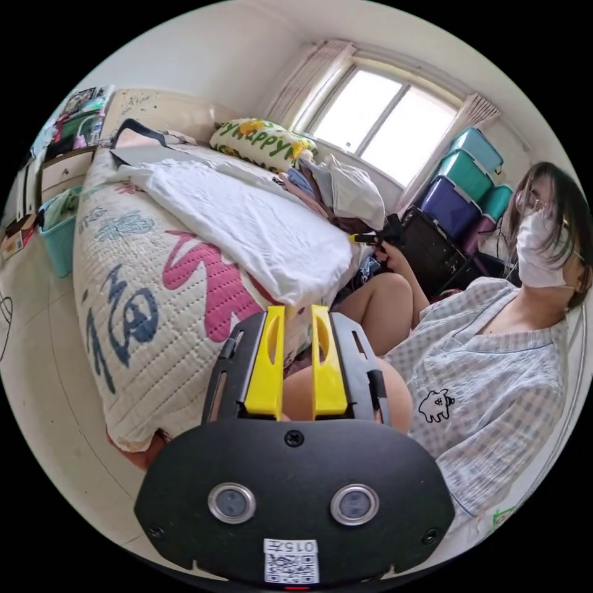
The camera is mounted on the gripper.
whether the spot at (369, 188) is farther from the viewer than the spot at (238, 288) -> Yes
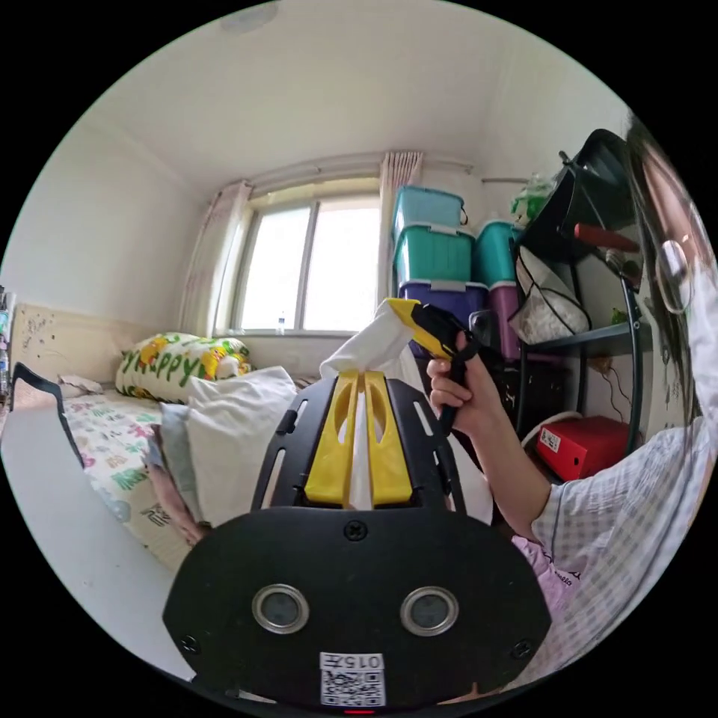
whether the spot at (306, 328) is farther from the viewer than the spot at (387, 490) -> Yes
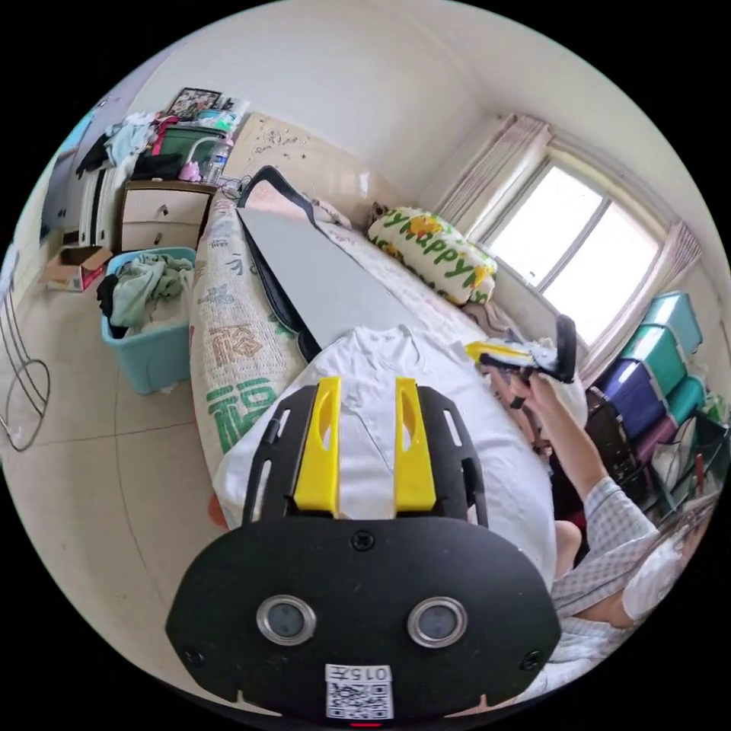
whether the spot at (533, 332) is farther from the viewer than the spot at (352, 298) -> Yes
